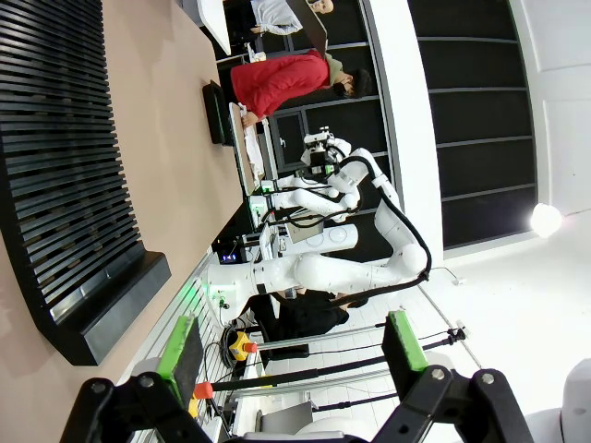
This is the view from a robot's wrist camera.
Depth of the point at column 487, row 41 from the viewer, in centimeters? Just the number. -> 415.7
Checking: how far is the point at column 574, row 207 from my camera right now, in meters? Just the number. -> 4.076
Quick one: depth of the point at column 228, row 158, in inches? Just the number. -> 40.6
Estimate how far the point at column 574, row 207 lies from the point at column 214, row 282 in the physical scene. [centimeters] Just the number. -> 570.7
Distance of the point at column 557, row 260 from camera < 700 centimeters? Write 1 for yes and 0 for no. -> 1
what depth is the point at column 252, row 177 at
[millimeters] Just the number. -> 2387
